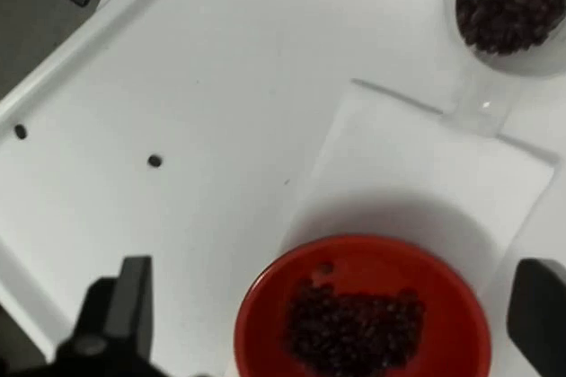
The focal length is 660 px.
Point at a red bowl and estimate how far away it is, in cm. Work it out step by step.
Location: (437, 369)
Opposite edges: (233, 337), (488, 327)
Span in the image = √((488 - 233)² + (337 - 327)²) = 255 px
Physical span ≈ 16.6 cm
Distance = focal length · physical span / span in the image = 660 · 16.6 / 255 = 43.0 cm
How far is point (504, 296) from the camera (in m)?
0.47
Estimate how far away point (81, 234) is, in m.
0.53
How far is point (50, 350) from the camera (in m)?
0.53
